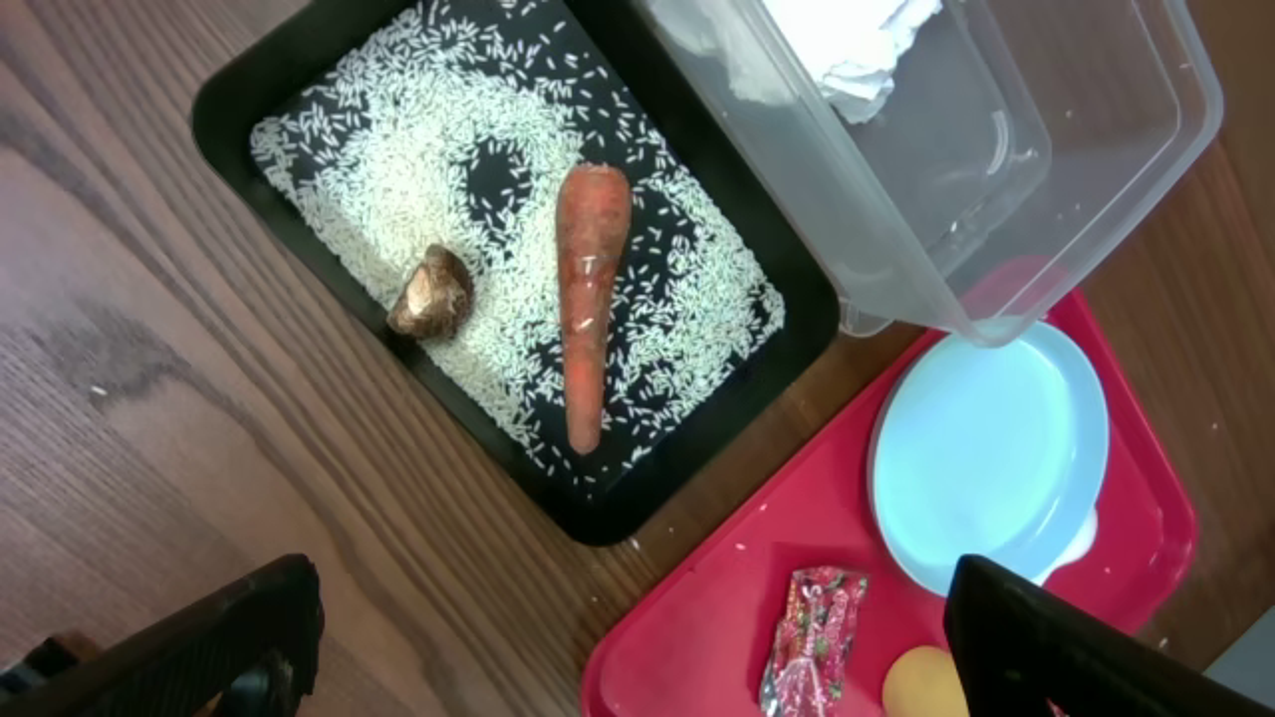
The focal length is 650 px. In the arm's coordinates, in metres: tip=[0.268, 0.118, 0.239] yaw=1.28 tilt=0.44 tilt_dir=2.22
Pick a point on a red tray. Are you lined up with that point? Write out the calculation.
Red tray: at (674, 664)
Where the gripper would land: (505, 376)
Error right in the image ~ 0.097 m
Error up in the image ~ -0.175 m
Image right, in the arm's axes = (cos(yaw), sin(yaw)) = (cos(1.28), sin(1.28)) = (0.287, 0.958)
Image up, in the arm's axes = (-sin(yaw), cos(yaw)) = (-0.958, 0.287)
Move = error right * image right + error up * image up = 0.097 * (0.287, 0.958) + (-0.175) * (-0.958, 0.287) = (0.195, 0.043) m
Goal = tip + move = (0.268, 0.118) + (0.195, 0.043) = (0.463, 0.161) m
Length of the move = sqrt(0.195**2 + 0.043**2) = 0.200 m
Lined up (within 0.02 m)? 0.200 >= 0.02, so no
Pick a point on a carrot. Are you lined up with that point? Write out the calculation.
Carrot: at (594, 202)
Where the gripper would land: (505, 376)
Error right in the image ~ 0.040 m
Error up in the image ~ 0.085 m
Image right, in the arm's axes = (cos(yaw), sin(yaw)) = (cos(1.28), sin(1.28)) = (0.287, 0.958)
Image up, in the arm's axes = (-sin(yaw), cos(yaw)) = (-0.958, 0.287)
Move = error right * image right + error up * image up = 0.040 * (0.287, 0.958) + 0.085 * (-0.958, 0.287) = (-0.070, 0.063) m
Goal = tip + move = (0.268, 0.118) + (-0.070, 0.063) = (0.198, 0.181) m
Length of the move = sqrt((-0.070)**2 + 0.063**2) = 0.094 m
Lined up (within 0.02 m)? 0.094 >= 0.02, so no
